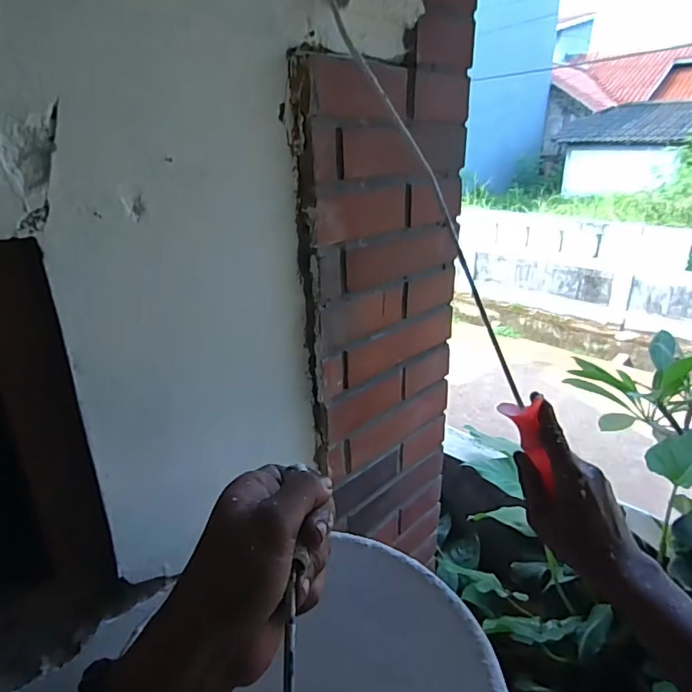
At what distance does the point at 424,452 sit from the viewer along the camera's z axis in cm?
80.6

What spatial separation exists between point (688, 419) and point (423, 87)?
126.0cm

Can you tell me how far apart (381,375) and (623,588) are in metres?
0.358

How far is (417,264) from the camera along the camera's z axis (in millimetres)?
662

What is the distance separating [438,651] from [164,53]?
0.552m

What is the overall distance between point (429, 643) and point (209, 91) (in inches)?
20.58

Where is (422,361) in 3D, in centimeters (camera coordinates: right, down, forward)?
(11.4, 2.4, 73.8)

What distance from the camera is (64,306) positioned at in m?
0.381

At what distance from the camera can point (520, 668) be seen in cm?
165.0

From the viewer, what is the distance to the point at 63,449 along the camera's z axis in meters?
0.417

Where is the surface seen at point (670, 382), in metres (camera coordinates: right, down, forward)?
(0.854, 0.098, 1.298)

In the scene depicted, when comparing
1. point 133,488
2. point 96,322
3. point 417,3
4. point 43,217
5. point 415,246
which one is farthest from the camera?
point 415,246

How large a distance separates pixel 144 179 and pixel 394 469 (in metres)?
0.531

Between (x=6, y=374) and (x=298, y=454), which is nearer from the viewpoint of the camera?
(x=6, y=374)

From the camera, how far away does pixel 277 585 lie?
10.04 inches

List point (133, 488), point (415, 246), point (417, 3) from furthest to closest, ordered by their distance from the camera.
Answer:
point (415, 246) → point (417, 3) → point (133, 488)

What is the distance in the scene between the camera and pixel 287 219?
518mm

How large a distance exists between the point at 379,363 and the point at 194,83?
387mm

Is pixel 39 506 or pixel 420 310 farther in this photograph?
pixel 420 310

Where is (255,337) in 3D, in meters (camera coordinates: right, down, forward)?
(-0.096, -0.009, 0.529)

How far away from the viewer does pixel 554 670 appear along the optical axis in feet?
4.997

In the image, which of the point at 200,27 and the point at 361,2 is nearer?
the point at 200,27

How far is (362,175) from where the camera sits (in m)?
0.553
